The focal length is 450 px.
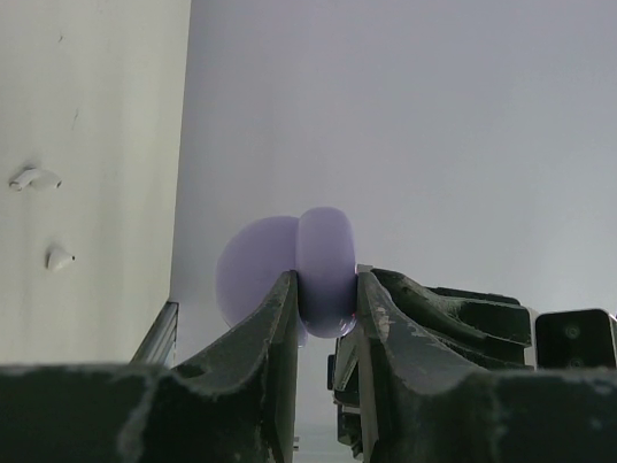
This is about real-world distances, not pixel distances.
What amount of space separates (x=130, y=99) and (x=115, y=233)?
0.135 m

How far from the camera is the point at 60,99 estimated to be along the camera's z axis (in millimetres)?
309

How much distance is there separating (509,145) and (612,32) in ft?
0.851

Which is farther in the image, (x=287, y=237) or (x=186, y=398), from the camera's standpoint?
(x=287, y=237)

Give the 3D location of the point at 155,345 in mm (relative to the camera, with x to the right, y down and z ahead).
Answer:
(-230, 172, 696)

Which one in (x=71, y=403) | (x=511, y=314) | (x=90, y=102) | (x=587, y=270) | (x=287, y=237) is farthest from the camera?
(x=587, y=270)

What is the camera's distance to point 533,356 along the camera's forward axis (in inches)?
9.91

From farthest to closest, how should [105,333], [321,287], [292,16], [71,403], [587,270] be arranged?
[587,270] → [292,16] → [105,333] → [321,287] → [71,403]

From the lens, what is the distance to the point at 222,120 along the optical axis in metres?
0.757

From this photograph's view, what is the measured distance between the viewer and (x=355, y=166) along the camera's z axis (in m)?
0.790

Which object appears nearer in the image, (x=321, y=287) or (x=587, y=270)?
(x=321, y=287)

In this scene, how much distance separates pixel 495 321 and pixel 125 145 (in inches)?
15.13

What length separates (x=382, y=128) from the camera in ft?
2.531

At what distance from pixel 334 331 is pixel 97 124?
0.319m

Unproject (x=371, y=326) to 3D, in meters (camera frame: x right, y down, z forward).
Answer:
(0.013, 0.020, 0.095)

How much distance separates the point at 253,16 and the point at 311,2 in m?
0.097

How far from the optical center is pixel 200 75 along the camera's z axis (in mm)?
733

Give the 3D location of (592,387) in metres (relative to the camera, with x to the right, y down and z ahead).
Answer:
(0.021, 0.012, 0.032)

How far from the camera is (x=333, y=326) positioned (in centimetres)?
14.3

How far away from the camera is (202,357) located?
0.265 ft

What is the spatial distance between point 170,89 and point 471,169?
0.526m

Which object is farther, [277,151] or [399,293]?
[277,151]

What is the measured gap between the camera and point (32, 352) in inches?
12.67
